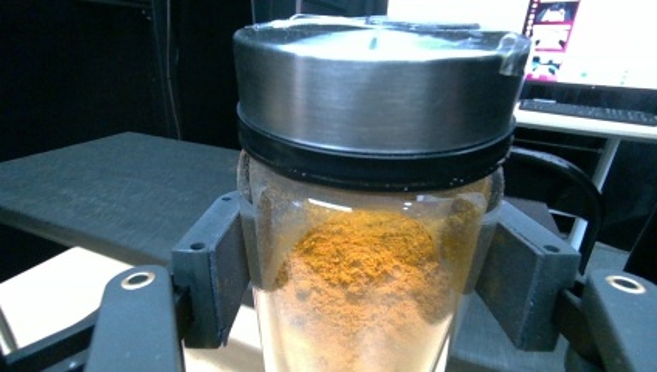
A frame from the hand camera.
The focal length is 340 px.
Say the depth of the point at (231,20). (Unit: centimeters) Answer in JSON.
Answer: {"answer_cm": 121.0}
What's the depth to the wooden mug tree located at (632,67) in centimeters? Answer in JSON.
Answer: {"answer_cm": null}
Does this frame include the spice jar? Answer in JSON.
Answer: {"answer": true}
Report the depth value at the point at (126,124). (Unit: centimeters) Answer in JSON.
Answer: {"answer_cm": 115.0}
